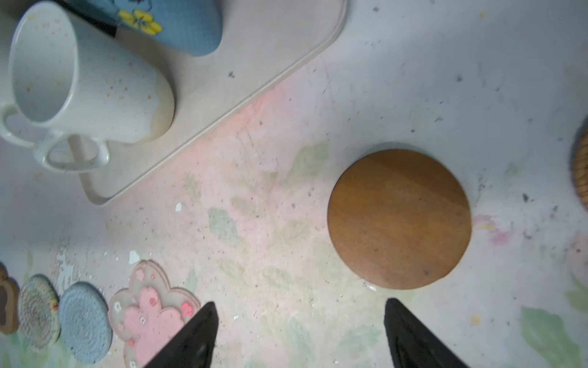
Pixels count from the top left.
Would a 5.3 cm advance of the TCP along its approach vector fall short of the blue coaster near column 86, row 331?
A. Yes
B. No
A. Yes
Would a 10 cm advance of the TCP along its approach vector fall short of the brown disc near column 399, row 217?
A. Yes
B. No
B. No
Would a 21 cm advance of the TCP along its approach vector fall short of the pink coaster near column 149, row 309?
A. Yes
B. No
B. No
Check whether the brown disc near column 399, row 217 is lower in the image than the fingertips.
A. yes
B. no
B. no
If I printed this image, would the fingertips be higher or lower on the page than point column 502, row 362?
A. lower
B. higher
B. higher
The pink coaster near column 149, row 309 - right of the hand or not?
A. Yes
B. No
B. No
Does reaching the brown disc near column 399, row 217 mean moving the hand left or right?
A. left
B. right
B. right
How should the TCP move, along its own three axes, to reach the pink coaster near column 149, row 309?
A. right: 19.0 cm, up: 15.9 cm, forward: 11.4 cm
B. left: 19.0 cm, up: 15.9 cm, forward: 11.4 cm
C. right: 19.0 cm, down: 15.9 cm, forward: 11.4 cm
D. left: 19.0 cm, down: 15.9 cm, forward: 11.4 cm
D. left: 19.0 cm, down: 15.9 cm, forward: 11.4 cm
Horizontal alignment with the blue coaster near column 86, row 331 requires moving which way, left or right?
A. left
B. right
A. left
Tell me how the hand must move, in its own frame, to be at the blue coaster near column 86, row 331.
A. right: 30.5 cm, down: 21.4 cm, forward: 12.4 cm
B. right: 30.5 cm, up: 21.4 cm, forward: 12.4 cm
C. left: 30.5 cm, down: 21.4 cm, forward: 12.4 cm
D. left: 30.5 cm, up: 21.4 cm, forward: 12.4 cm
C. left: 30.5 cm, down: 21.4 cm, forward: 12.4 cm
